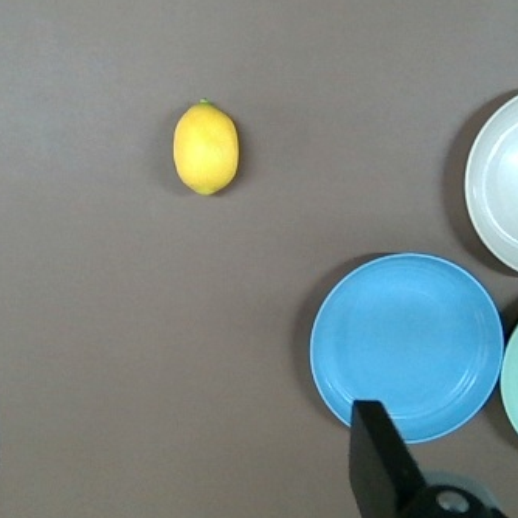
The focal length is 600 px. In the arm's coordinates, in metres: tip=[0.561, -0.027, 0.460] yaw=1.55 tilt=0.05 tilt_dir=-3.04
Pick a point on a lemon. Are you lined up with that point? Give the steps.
Lemon: pixel (205, 140)
Going straight down, the gripper lands at: (206, 245)
Gap right in the picture: about 0.002 m
Gap up in the picture: about 0.105 m
Picture right, in the arm's axes = (cos(yaw), sin(yaw)) = (cos(1.55), sin(1.55)) = (0.021, 1.000)
Picture up, in the arm's axes = (-sin(yaw), cos(yaw)) = (-1.000, 0.021)
Move = gap right * picture right + gap up * picture up = 0.002 * (0.021, 1.000) + 0.105 * (-1.000, 0.021) = (-0.105, 0.004) m
Target = tip + move = (0.561, -0.027) + (-0.105, 0.004) = (0.456, -0.023) m
Length of the move = sqrt((-0.105)^2 + 0.004^2) = 0.105 m
Lined up (within 0.02 m)? 0.105 >= 0.02, so no
